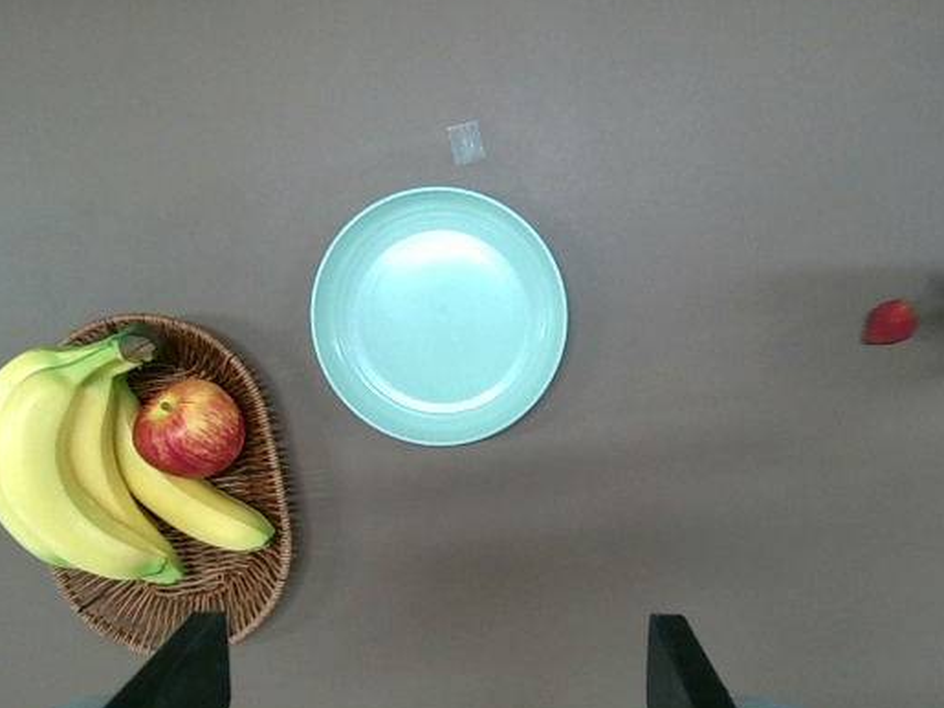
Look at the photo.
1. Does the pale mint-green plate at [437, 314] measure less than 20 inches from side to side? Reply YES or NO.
YES
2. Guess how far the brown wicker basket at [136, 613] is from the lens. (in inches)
Maybe 23.1 inches.
